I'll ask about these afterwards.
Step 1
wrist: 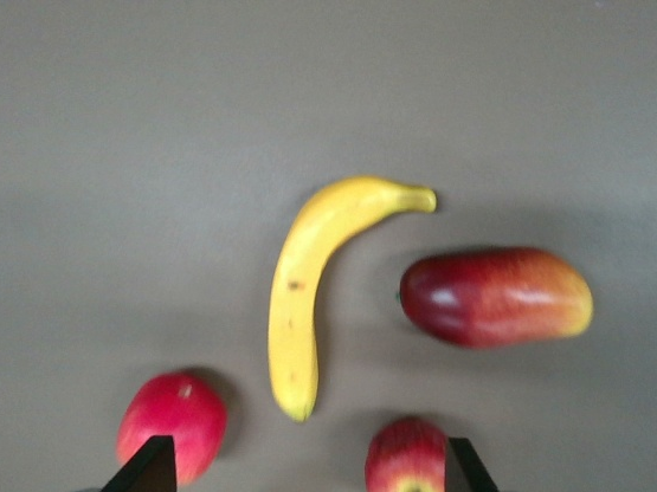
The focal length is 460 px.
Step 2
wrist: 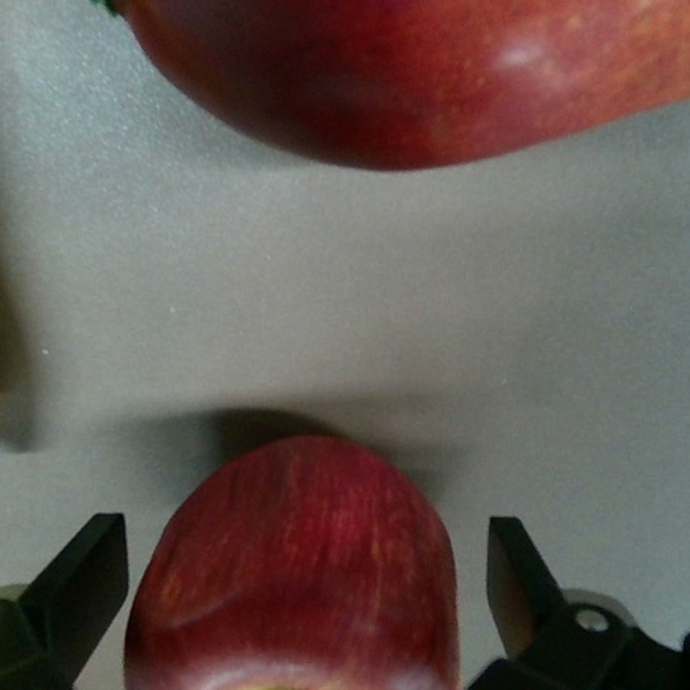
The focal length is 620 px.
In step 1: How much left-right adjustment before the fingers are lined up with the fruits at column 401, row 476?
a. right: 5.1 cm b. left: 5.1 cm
a
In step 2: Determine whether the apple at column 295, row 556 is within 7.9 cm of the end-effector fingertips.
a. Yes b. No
a
